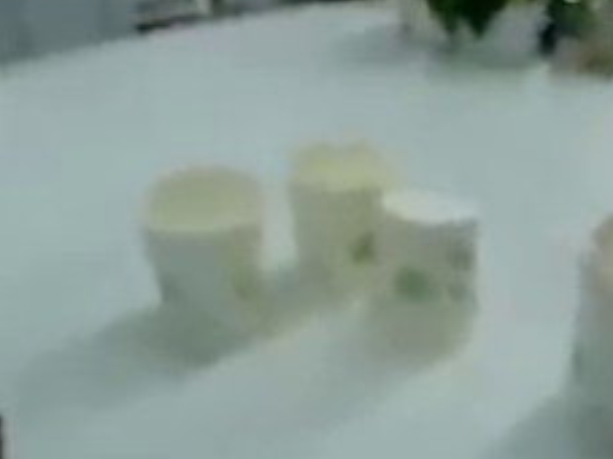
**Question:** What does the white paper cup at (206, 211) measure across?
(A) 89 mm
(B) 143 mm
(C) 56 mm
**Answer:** (C) 56 mm

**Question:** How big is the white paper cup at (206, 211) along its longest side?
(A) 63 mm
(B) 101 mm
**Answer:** (B) 101 mm

